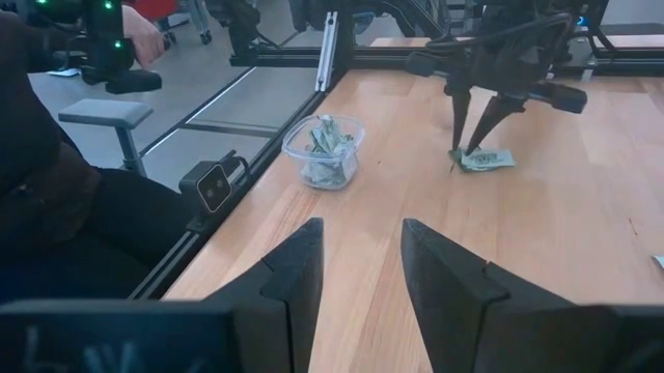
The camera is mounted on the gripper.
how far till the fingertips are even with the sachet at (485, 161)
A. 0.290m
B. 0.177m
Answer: A. 0.290m
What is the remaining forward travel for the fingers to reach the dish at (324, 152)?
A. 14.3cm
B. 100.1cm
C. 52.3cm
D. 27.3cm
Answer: D. 27.3cm
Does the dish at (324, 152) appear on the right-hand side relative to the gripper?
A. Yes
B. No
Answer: B. No
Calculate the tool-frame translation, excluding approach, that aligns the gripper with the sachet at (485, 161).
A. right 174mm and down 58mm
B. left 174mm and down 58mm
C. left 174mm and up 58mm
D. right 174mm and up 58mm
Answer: A. right 174mm and down 58mm
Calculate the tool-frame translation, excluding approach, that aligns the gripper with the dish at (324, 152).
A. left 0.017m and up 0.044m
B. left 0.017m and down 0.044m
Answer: B. left 0.017m and down 0.044m
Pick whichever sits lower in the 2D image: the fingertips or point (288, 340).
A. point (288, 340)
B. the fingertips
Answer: A. point (288, 340)
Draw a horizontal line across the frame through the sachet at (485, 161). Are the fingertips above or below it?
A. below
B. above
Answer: A. below
